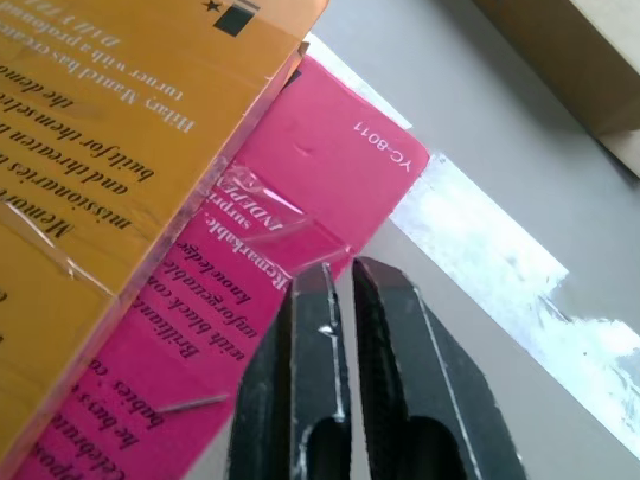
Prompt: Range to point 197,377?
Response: about 0.106 m

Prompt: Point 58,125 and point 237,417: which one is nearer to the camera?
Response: point 237,417

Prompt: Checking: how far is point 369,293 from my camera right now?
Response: about 0.080 m

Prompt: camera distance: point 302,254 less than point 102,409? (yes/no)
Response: no

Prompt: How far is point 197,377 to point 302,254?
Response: about 0.040 m

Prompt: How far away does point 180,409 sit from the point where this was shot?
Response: about 0.103 m

